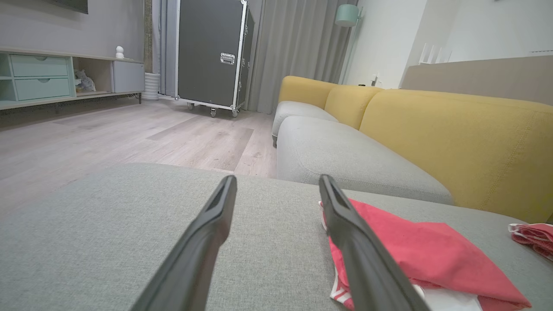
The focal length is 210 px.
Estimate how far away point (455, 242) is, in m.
0.251
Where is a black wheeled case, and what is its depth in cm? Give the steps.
Position in the image: (209, 52)
Edge pixels: (175, 50), (244, 61)
Span in the image = √((244 - 175)² + (61 - 50)²) = 70 px
Real span ≈ 77.3 cm
Distance = focal length × real span / span in the image = 210 × 77.3 / 70 = 231.9 cm
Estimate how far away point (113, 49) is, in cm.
241.6
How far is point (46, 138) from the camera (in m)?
1.244
